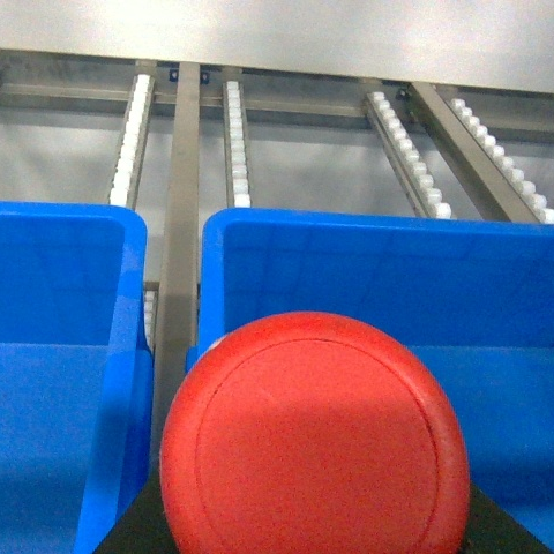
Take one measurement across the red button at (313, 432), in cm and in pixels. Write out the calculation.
Physical size ~ 4.2 cm
Endpoints: (164, 432), (461, 432)
Size in pixels = 461 - 164 = 297 px
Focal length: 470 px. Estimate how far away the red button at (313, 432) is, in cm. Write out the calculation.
Depth = focal length * physical size / size in pixels = 470 * 4.2 / 297 = 6.6 cm
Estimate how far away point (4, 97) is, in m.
0.87
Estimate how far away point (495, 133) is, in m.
1.00
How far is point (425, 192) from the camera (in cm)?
72.8
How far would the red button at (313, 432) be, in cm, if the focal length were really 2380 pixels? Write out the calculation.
Depth = focal length * physical size / size in pixels = 2380 * 4.2 / 297 = 33.7 cm
